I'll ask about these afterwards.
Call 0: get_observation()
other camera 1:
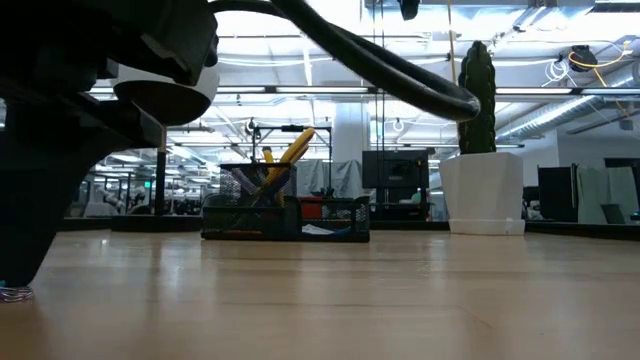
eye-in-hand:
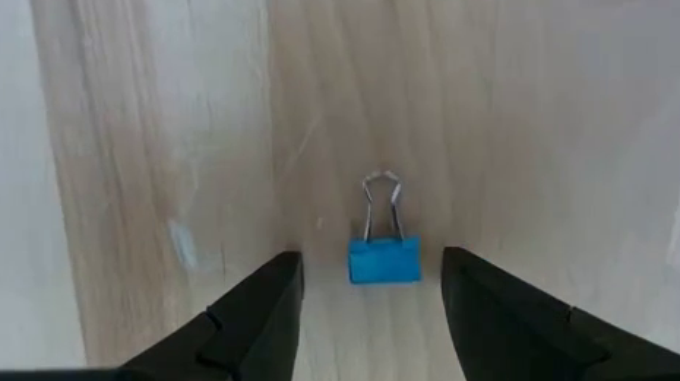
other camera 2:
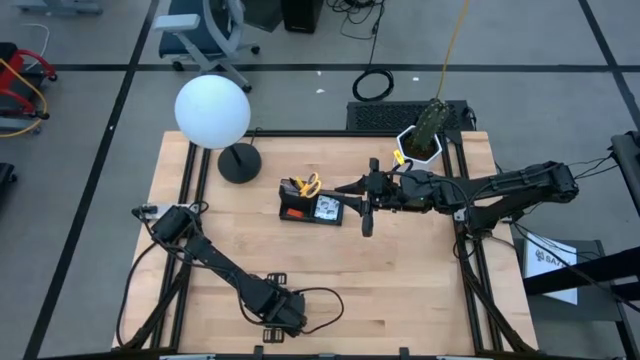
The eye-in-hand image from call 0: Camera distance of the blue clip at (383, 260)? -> ~10.0 cm.
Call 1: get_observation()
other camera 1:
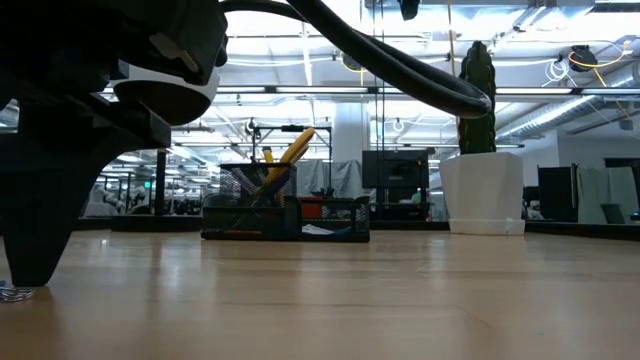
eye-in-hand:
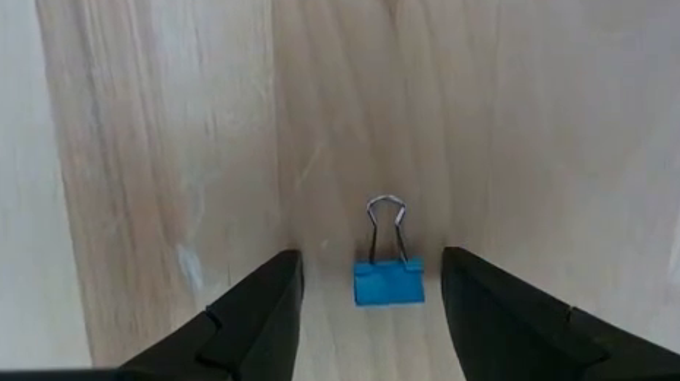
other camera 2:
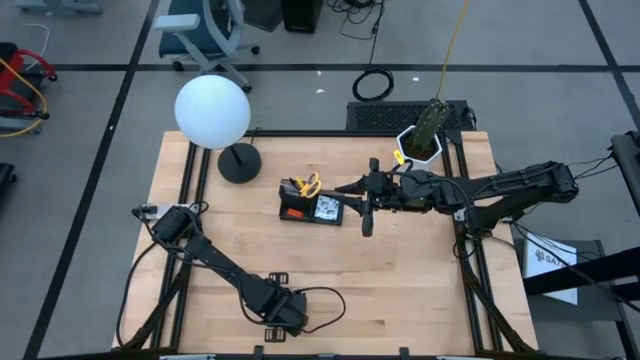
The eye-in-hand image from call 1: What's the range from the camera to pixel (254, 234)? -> ~10.2 cm.
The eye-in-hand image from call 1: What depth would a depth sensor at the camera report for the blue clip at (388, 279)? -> ~10.3 cm.
